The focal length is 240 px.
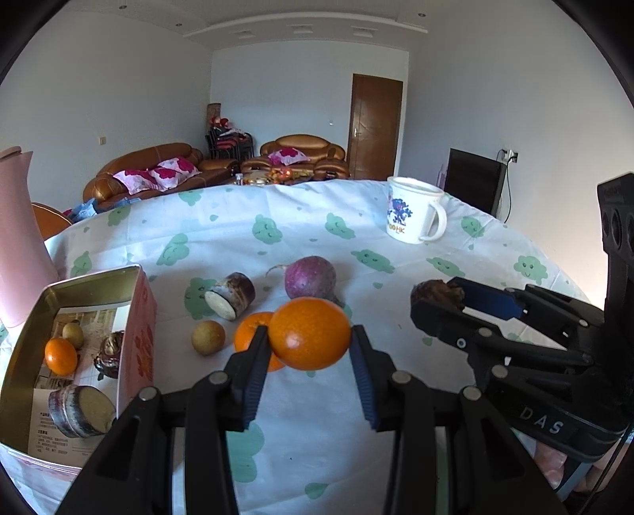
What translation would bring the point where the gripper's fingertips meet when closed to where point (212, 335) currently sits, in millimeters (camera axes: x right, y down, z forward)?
(-76, 16, 44)

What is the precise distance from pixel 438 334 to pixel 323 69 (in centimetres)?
458.0

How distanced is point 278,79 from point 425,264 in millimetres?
4450

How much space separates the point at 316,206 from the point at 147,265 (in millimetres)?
291

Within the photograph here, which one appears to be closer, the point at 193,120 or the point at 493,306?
the point at 493,306

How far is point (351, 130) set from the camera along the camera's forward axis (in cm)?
365.2

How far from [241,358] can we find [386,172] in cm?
454.4

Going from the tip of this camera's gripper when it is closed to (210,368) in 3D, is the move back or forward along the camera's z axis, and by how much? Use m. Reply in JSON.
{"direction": "forward", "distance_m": 0.038}

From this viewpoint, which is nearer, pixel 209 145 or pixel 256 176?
pixel 256 176

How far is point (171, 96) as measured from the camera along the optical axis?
8.063 feet

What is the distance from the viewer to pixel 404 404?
0.209 ft

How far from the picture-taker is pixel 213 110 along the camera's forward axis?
348.7cm

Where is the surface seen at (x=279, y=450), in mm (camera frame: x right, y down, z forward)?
(-19, 112, 120)

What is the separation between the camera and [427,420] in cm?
5.5

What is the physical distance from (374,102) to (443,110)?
1.65 m

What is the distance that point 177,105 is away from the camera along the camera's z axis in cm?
265.7

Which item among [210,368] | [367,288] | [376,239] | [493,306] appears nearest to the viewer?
[493,306]

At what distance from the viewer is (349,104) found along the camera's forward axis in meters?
3.40

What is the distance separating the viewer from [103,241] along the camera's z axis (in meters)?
0.28

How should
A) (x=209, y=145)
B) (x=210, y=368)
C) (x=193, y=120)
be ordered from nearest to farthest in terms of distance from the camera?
(x=210, y=368) → (x=193, y=120) → (x=209, y=145)

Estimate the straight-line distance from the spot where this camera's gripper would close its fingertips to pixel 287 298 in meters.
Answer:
0.12

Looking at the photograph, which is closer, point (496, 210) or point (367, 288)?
point (367, 288)

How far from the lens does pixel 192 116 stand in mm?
3100

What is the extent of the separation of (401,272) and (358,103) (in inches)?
168.54

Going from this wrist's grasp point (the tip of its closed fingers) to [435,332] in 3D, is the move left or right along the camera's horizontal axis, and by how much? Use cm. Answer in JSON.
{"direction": "right", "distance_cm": 6.8}

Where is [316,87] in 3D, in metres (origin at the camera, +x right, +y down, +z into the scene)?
(0.113, -3.129, 3.273)

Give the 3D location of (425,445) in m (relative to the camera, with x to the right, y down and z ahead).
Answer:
(0.030, 0.046, 0.046)
